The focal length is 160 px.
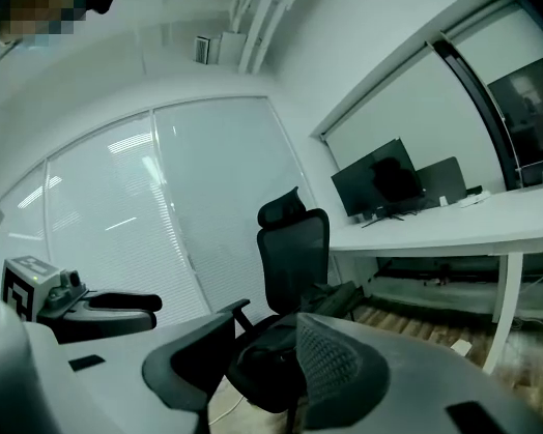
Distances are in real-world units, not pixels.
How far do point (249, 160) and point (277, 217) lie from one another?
2.238ft

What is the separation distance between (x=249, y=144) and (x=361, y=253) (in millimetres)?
1261

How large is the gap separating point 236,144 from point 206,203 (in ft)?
2.027

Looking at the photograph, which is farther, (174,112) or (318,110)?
(318,110)

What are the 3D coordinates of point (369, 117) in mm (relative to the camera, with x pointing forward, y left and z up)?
(1168, -857, 883)

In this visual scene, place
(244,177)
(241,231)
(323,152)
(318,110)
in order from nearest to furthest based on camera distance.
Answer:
(241,231) < (244,177) < (318,110) < (323,152)

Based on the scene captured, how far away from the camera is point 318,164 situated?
1.616 meters

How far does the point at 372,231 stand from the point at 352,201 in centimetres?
37.1

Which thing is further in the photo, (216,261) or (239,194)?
(239,194)

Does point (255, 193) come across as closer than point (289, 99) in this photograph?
Yes

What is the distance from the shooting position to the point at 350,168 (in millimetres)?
1128

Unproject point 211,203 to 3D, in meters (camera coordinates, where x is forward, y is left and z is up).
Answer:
(1.151, 0.452, 0.109)

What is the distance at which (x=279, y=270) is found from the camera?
0.890 meters

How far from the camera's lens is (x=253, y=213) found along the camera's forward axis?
4.111 feet

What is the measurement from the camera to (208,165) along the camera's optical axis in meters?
1.211

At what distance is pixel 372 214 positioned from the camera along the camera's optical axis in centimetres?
122.1

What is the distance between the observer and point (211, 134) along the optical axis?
1.285m

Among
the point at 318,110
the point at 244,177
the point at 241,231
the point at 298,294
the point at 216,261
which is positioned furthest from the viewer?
the point at 318,110

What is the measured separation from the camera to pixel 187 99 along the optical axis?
1258mm

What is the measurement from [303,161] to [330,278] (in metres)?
1.173

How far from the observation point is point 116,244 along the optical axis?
0.815m

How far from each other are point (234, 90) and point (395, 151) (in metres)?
1.657

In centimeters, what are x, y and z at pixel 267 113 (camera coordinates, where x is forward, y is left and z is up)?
(157.7, 2.6, 113.1)
